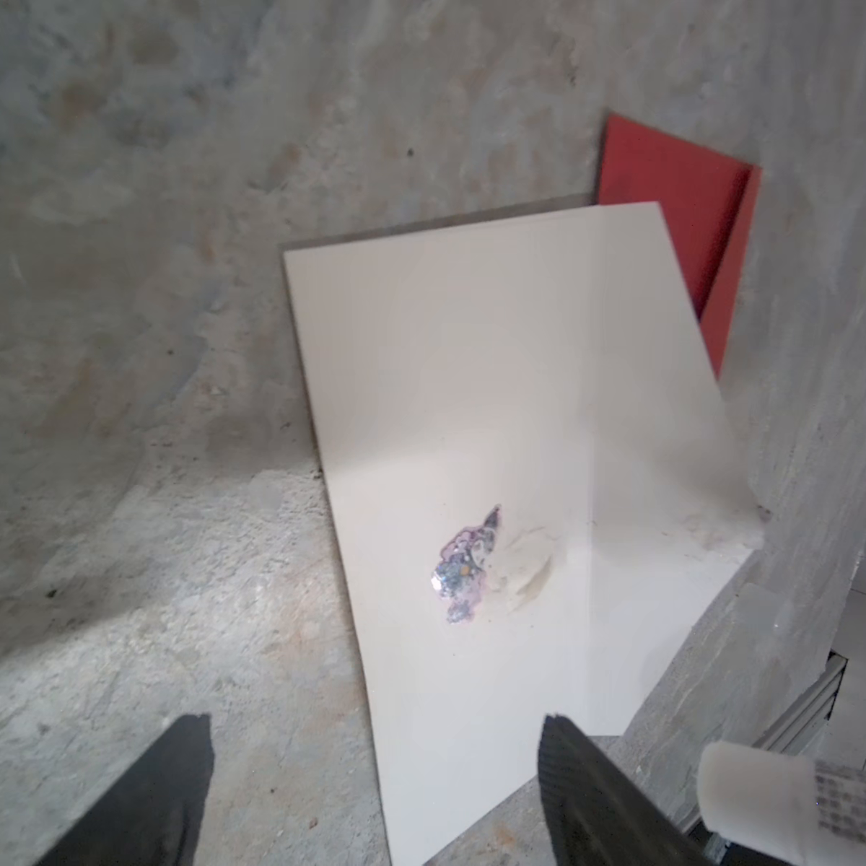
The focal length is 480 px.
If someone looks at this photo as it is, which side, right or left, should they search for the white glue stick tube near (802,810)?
right
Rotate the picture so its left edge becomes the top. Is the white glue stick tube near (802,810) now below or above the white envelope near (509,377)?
below
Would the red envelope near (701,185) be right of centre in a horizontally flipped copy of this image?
no
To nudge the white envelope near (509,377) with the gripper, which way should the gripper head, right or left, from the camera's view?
right
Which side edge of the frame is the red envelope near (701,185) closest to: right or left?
right
